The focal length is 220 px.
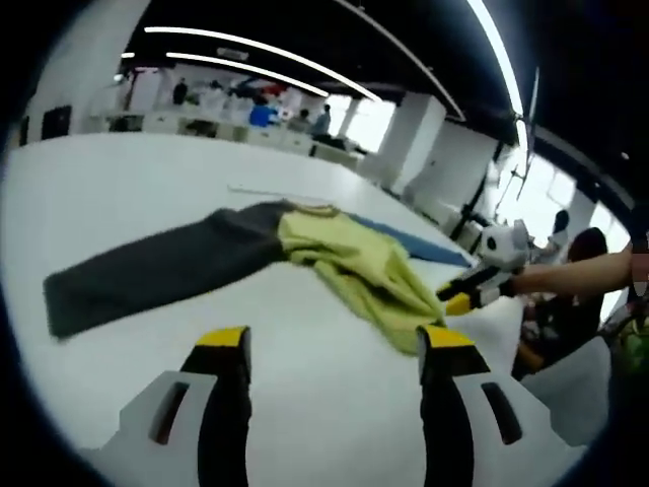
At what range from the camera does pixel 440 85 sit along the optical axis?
2737mm

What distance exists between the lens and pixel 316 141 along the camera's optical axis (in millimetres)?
2506

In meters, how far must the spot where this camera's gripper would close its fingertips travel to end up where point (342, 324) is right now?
0.108

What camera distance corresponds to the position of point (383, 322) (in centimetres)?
23.3

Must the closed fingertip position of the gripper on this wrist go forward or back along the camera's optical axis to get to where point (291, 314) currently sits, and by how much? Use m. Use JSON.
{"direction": "forward", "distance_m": 0.085}

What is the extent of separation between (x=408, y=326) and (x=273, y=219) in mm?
257

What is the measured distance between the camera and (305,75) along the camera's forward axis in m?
4.883

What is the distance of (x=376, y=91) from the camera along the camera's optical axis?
179.02 inches

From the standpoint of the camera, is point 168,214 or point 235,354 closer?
point 235,354

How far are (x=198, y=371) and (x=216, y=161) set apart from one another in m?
0.608

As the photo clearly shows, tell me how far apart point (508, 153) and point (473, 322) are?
478.5cm

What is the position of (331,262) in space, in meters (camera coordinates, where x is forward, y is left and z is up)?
(0.289, 0.003, -0.032)

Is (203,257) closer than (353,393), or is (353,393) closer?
(353,393)

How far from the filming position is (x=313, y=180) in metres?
0.698

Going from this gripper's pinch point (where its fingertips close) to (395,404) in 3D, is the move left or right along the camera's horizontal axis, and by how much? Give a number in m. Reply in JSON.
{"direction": "right", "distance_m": 0.061}

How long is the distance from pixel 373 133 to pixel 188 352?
5.517 m

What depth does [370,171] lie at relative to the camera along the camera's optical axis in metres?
2.644

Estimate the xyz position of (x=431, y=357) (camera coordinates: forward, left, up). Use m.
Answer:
(0.075, -0.042, -0.051)

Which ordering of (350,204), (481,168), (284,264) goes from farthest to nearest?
1. (481,168)
2. (350,204)
3. (284,264)

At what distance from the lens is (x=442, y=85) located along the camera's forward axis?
274.7cm

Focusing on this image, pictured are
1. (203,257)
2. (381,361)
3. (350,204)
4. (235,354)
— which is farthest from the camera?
(350,204)

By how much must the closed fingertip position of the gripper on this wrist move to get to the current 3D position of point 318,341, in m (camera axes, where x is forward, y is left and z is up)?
(0.067, 0.011, -0.049)

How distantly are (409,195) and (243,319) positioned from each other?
13.503 feet

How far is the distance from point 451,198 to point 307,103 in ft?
15.533

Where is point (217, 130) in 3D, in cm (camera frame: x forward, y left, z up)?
(368.0, 244.7, 227.9)

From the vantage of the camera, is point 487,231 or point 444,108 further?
point 444,108

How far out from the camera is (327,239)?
0.351 m
